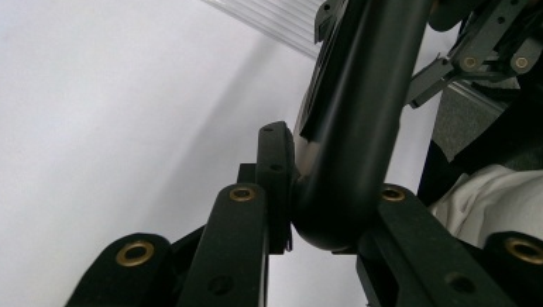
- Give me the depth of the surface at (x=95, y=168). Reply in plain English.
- It's roughly 22.8 centimetres from the lens.
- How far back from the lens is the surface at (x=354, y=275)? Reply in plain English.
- 24.0 centimetres from the camera.
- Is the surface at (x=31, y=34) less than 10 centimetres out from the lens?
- No.
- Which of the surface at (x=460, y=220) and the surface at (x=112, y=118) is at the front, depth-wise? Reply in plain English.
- The surface at (x=112, y=118) is the nearer one.
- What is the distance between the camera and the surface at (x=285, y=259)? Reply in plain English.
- 23.3 centimetres, roughly.
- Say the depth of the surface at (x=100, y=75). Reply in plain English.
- Somewhere near 25.2 centimetres.
